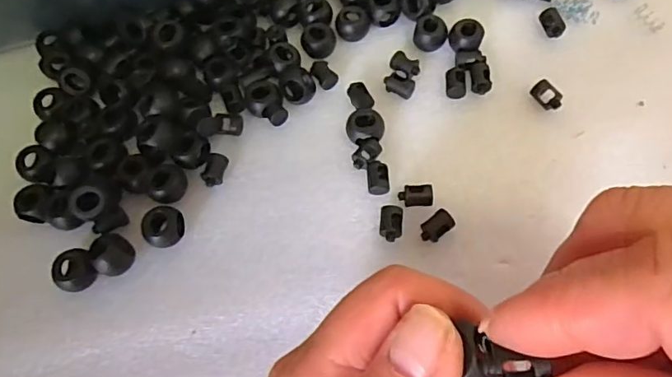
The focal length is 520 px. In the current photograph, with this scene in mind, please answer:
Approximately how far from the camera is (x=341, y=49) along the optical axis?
0.264 m

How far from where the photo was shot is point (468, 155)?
238 millimetres

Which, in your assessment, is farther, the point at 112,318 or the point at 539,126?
the point at 539,126

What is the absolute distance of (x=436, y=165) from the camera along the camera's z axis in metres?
0.235

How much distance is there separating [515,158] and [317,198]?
0.303 feet

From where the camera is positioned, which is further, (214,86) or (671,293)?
(214,86)

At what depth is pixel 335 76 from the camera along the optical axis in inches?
10.00

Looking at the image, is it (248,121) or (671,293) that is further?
(248,121)

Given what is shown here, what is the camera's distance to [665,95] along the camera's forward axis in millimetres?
241

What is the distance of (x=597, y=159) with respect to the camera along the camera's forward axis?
0.230m

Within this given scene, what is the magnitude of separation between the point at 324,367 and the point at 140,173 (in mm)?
139

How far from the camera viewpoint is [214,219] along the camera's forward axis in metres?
0.230

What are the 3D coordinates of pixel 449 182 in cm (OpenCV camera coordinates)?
(5.1, -0.3, 23.2)

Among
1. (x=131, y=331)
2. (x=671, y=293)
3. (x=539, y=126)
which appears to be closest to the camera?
(x=671, y=293)

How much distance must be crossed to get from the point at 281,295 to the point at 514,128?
0.431ft

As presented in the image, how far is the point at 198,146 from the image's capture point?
0.237 m

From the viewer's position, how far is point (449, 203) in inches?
8.94

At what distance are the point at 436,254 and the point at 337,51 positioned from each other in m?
0.115

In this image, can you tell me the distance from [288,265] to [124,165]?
8.6cm

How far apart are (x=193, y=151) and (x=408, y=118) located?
0.100 meters

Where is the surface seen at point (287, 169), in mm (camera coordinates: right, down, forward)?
(-23, -9, 240)

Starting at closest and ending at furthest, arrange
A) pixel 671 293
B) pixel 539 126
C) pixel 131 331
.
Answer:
pixel 671 293
pixel 131 331
pixel 539 126

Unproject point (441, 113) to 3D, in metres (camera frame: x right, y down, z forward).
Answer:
(0.050, -0.036, 0.247)
